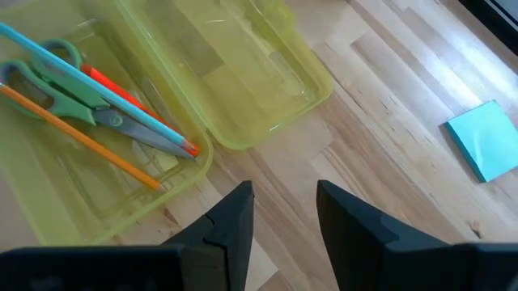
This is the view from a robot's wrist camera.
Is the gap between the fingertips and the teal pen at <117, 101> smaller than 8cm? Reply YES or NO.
NO

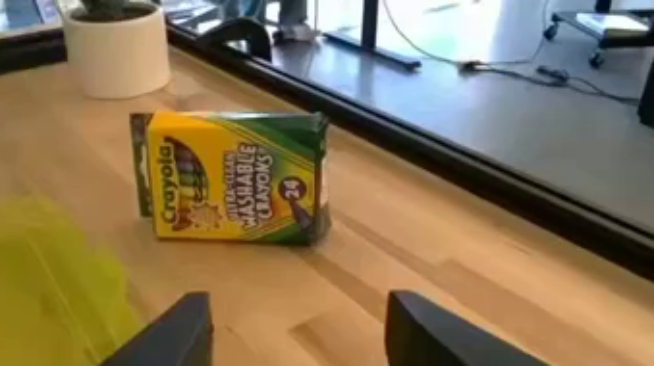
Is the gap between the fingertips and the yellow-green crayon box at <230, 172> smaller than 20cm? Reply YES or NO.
NO

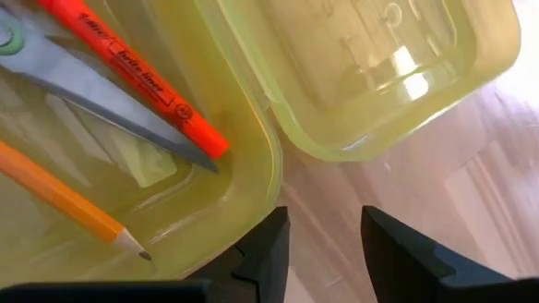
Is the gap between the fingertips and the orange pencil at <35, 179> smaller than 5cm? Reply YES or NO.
NO

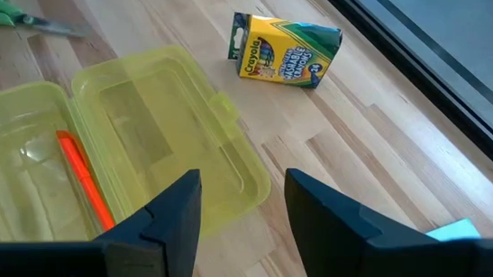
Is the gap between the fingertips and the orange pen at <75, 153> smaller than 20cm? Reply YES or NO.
NO

